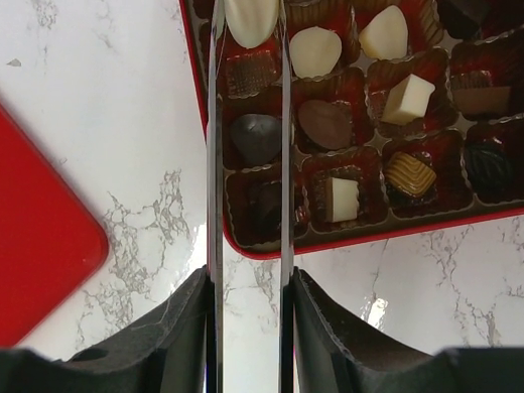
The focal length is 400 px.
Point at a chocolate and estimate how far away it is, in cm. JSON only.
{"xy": [324, 123], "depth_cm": 23.7}
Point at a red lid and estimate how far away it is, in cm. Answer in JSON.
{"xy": [18, 241], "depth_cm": 29.5}
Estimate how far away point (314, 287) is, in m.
0.12
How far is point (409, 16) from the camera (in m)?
0.23
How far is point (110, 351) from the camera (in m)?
0.08
